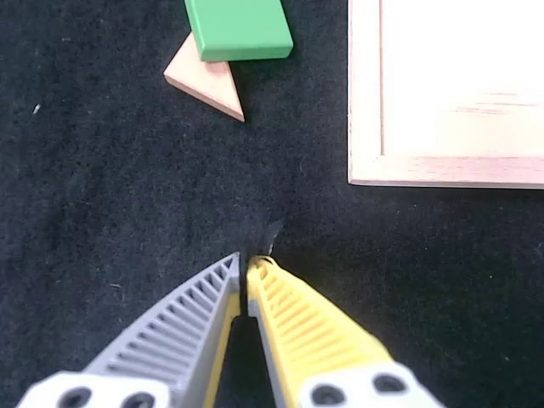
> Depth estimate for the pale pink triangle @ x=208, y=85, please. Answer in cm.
13.9 cm
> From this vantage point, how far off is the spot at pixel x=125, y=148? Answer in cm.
14.5 cm
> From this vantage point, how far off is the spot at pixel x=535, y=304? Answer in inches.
5.3 in
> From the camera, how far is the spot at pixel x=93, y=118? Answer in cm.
14.7 cm
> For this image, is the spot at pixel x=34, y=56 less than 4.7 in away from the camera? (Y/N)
N
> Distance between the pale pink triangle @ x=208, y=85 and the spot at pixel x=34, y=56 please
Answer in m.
0.072 m
